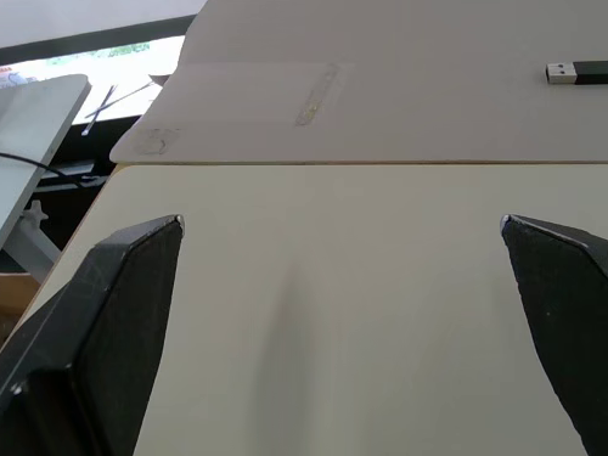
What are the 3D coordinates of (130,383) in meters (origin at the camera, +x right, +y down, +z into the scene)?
(-0.027, 0.024, 0.074)

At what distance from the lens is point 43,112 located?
1.884 ft

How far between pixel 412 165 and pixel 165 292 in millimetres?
152

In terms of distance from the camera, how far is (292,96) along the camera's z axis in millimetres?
278

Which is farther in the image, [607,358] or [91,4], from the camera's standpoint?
[91,4]

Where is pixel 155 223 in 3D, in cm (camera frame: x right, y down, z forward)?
(-3.0, -0.1, 9.6)

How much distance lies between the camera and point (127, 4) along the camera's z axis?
764mm

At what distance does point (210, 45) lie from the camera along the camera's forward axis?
0.349m

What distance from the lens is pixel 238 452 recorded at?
5.72 inches

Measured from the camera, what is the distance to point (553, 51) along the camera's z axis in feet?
0.844

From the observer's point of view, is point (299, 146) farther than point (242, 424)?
Yes

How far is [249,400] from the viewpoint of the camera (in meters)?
0.156

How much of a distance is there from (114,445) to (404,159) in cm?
18.1

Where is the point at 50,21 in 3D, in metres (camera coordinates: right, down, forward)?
(-0.432, -0.353, 0.796)

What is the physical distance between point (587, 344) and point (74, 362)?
0.246 feet

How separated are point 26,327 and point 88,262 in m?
0.013

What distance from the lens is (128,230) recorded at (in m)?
0.090

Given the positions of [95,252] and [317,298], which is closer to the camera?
[95,252]

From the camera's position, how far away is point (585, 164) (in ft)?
0.651

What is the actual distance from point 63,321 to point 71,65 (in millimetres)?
890

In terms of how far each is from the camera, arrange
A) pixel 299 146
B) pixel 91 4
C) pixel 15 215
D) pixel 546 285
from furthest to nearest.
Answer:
pixel 91 4 > pixel 15 215 > pixel 299 146 > pixel 546 285

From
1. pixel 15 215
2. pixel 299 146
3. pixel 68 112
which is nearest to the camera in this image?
pixel 299 146
